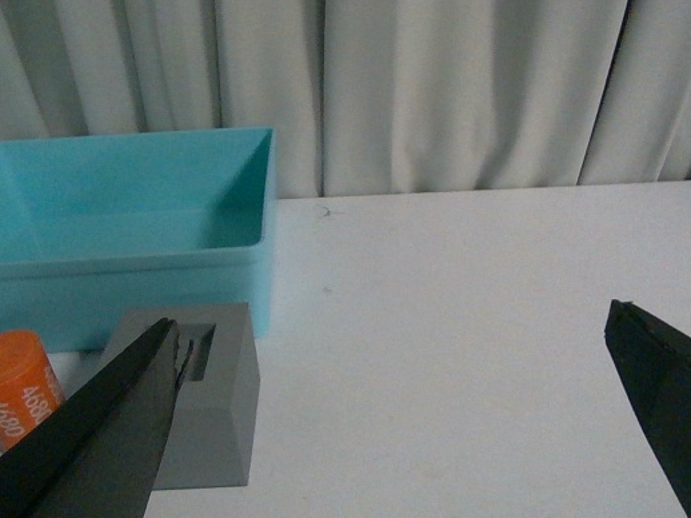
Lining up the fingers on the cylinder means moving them 0.207 metres left and 0.196 metres down.
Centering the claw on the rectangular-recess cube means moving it 0.081 metres left and 0.186 metres down.
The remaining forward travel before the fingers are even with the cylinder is 0.152 metres.
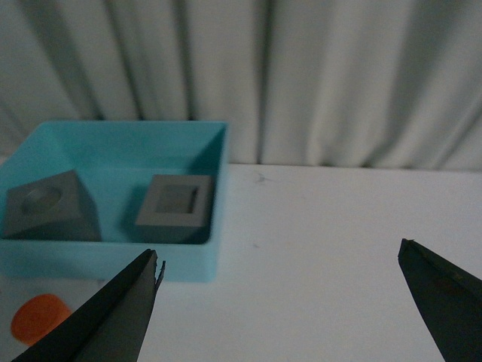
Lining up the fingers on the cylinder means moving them 0.206 metres left and 0.190 metres down.
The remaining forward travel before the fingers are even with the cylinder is 0.111 metres.
